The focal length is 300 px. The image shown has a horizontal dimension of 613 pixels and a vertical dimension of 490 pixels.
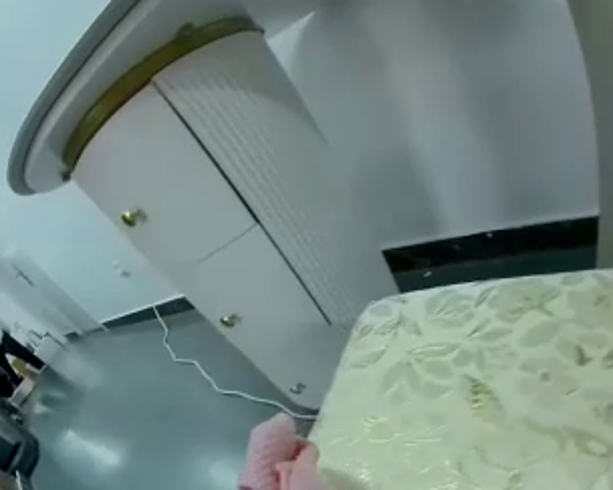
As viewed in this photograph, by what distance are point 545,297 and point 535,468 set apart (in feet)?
0.364

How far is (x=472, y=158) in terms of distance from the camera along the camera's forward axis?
71.8 centimetres

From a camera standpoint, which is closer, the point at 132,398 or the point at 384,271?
the point at 384,271

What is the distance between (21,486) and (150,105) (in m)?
1.969

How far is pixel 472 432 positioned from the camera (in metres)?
0.123

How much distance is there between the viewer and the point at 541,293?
0.172 m

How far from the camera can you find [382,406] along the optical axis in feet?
0.532

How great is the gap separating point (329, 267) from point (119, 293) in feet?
6.429

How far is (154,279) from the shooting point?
1.609m

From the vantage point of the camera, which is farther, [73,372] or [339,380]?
[73,372]

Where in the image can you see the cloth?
(285, 472)

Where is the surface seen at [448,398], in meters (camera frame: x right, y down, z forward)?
(0.082, 0.081, 0.146)

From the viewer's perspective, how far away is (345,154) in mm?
839

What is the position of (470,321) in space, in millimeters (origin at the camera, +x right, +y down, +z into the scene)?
(109, 45, 183)

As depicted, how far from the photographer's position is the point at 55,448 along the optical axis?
1.311 meters

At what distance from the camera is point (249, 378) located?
3.090 feet

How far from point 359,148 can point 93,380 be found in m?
2.259

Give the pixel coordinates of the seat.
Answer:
[605, 418]

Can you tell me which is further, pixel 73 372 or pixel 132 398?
pixel 73 372
